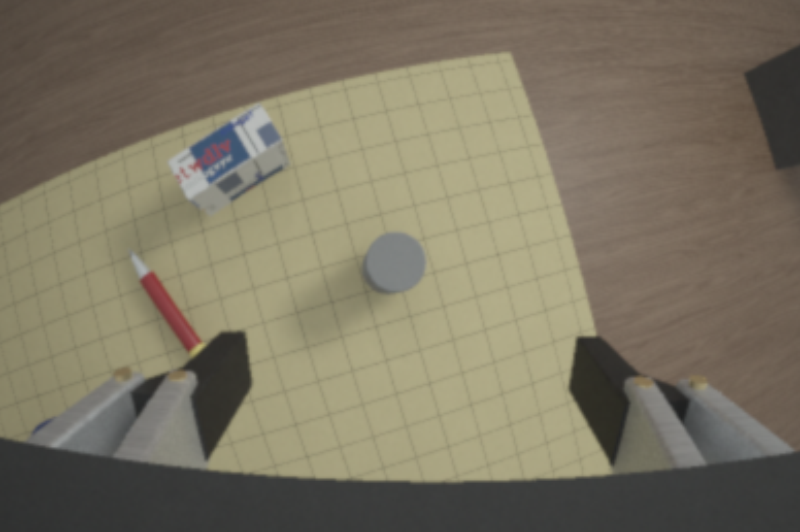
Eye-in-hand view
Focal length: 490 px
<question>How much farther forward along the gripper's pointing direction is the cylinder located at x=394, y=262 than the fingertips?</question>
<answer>Around 0.259 m forward.</answer>
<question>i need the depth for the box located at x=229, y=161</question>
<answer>Estimated at 0.357 m.</answer>
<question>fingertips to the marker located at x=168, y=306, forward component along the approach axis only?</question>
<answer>Close to 0.266 m.</answer>
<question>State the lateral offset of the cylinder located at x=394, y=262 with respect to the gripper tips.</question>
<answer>Looks like 0.015 m to the left.</answer>
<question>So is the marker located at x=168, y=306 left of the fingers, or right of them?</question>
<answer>That's left.</answer>
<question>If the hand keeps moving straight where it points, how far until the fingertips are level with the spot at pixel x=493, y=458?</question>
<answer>Estimated 0.275 m.</answer>
